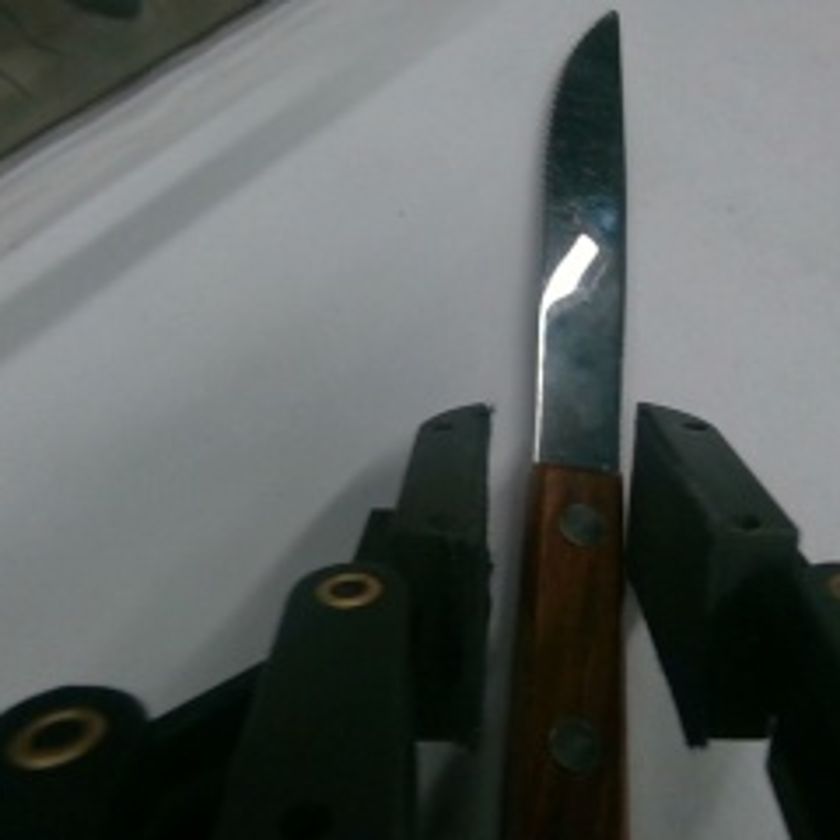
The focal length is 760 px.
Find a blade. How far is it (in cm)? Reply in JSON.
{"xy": [579, 390], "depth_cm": 10.3}
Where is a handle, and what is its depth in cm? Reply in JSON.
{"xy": [568, 754], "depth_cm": 8.0}
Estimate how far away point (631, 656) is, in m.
0.089
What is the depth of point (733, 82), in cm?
15.6
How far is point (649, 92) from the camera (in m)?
0.153
